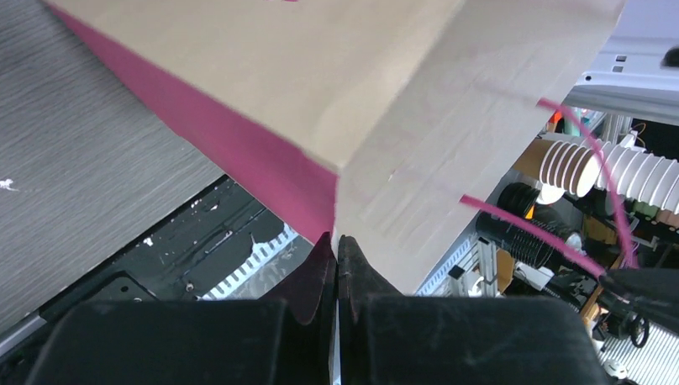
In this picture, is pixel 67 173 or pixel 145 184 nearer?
pixel 67 173

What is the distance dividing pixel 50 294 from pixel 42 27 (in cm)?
21.9

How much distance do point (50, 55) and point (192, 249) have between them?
0.686 feet

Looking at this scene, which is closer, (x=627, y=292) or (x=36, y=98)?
(x=627, y=292)

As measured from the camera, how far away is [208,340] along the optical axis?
1.24 inches

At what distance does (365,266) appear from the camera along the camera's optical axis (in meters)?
0.101

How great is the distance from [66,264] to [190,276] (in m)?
0.112

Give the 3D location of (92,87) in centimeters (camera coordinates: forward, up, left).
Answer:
(28.0, 8.2, 19.2)

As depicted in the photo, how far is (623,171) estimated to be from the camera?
0.626 metres

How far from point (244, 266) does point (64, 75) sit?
259mm

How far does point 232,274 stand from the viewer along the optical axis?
0.427m

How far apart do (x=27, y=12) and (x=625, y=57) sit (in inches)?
21.19

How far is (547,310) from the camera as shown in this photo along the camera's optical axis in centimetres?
3.3

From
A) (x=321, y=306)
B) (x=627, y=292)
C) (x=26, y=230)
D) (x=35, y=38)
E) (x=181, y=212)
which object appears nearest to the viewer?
(x=321, y=306)

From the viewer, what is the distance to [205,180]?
36.7 centimetres

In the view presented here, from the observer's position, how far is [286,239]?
1.513 ft

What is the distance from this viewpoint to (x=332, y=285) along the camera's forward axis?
9.2cm

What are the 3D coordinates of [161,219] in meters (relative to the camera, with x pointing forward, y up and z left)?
(0.358, -0.027, 0.175)

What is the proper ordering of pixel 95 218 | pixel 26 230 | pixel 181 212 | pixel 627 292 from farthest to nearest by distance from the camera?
pixel 181 212, pixel 95 218, pixel 26 230, pixel 627 292

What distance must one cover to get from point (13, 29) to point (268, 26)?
247 millimetres

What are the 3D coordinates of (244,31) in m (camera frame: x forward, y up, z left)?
(0.110, 0.049, 0.029)

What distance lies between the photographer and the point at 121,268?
0.345 metres

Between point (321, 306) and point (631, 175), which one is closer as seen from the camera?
point (321, 306)
